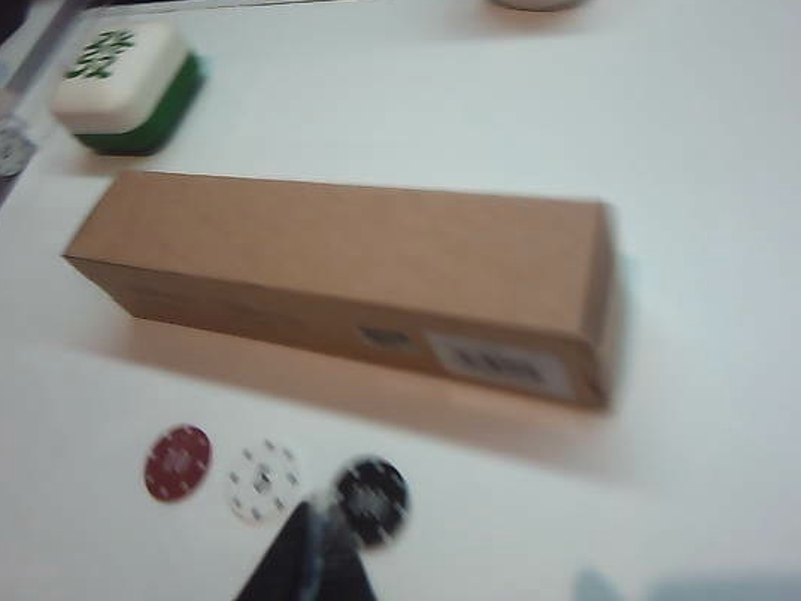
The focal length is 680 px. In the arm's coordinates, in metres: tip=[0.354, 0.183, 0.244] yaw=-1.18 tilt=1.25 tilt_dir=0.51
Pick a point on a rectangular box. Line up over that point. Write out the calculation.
Rectangular box: pixel (464, 287)
Going straight down, the gripper lands: below the image
Error right in the image: about -0.008 m
Error up in the image: about 0.133 m
Image right, in the arm's axes = (cos(yaw), sin(yaw)) = (cos(-1.18), sin(-1.18)) = (0.381, -0.925)
Image up, in the arm's axes = (-sin(yaw), cos(yaw)) = (0.925, 0.381)
Move = error right * image right + error up * image up = -0.008 * (0.381, -0.925) + 0.133 * (0.925, 0.381) = (0.120, 0.058) m
Target = tip + move = (0.354, 0.183) + (0.120, 0.058) = (0.474, 0.241) m
Distance to move = sqrt(0.120^2 + 0.058^2) = 0.133 m
Lined up before the move (within 0.02 m)? 0.133 >= 0.02, so no
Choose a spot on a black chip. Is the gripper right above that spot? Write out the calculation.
Black chip: pixel (370, 488)
Going straight down, the gripper lands: below the image
Error right in the image: about -0.073 m
Error up in the image: about 0.079 m
Image right, in the arm's axes = (cos(yaw), sin(yaw)) = (cos(-1.18), sin(-1.18)) = (0.381, -0.925)
Image up, in the arm's axes = (-sin(yaw), cos(yaw)) = (0.925, 0.381)
Move = error right * image right + error up * image up = -0.073 * (0.381, -0.925) + 0.079 * (0.925, 0.381) = (0.045, 0.098) m
Target = tip + move = (0.354, 0.183) + (0.045, 0.098) = (0.399, 0.281) m
Distance to move = sqrt(0.045^2 + 0.098^2) = 0.108 m
Lined up (within 0.02 m)? 0.108 >= 0.02, so no
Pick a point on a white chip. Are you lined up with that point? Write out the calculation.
White chip: pixel (264, 482)
Going straight down, the gripper lands: below the image
Error right in the image: about -0.130 m
Error up in the image: about 0.087 m
Image right, in the arm's axes = (cos(yaw), sin(yaw)) = (cos(-1.18), sin(-1.18)) = (0.381, -0.925)
Image up, in the arm's axes = (-sin(yaw), cos(yaw)) = (0.925, 0.381)
Move = error right * image right + error up * image up = -0.130 * (0.381, -0.925) + 0.087 * (0.925, 0.381) = (0.031, 0.153) m
Target = tip + move = (0.354, 0.183) + (0.031, 0.153) = (0.385, 0.336) m
Distance to move = sqrt(0.031^2 + 0.153^2) = 0.156 m
Lined up (within 0.02 m)? 0.156 >= 0.02, so no
